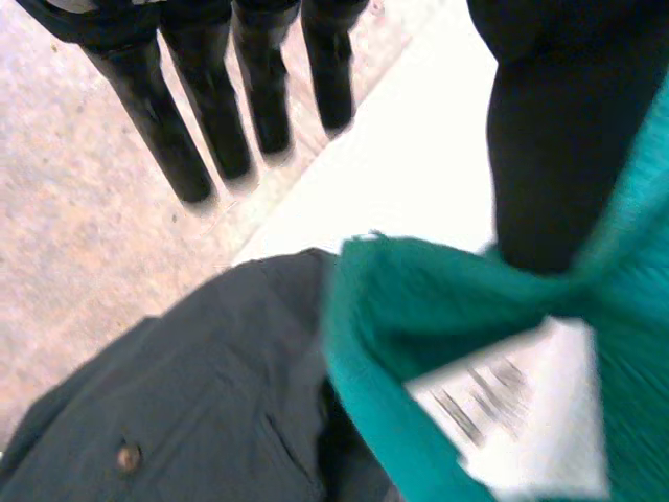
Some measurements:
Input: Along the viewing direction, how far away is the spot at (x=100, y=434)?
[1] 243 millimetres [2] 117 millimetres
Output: 1
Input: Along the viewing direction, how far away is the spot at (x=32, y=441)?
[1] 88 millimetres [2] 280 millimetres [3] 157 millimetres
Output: 2
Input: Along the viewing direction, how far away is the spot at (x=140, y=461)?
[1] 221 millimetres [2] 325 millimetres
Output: 1
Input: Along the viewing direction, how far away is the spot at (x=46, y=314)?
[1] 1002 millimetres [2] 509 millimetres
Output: 2
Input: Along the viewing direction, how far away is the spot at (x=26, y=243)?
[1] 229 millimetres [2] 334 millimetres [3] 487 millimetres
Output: 3
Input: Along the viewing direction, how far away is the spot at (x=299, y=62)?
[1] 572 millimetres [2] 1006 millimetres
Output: 1
